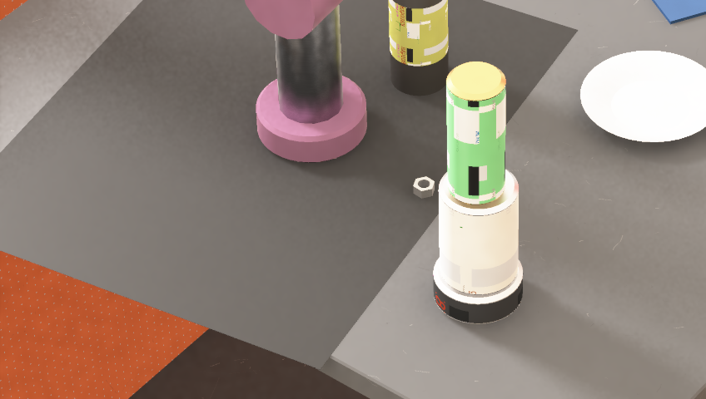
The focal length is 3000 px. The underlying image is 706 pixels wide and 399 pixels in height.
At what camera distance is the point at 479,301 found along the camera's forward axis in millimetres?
2814

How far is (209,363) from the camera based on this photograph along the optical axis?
4.097 metres

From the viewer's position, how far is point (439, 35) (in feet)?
9.977

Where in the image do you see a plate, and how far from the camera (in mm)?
(647, 96), 3068 mm

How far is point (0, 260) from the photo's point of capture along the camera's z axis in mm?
3677

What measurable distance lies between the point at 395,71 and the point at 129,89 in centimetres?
27.7

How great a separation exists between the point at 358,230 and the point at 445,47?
242 millimetres

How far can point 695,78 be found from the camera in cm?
307.3

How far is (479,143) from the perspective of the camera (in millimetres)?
2690

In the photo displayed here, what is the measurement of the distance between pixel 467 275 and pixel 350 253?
0.531 feet

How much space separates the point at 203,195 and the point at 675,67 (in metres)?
0.509

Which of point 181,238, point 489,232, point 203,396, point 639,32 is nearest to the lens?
point 489,232

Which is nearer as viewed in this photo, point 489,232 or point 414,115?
point 489,232

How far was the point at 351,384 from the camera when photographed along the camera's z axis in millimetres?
2815

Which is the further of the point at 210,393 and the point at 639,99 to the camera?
the point at 210,393

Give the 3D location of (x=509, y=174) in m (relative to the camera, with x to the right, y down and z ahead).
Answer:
(0.145, -0.023, 2.776)

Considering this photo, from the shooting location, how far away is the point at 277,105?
302.7cm

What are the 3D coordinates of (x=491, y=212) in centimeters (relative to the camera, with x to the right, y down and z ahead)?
(12.7, 1.2, 274.3)
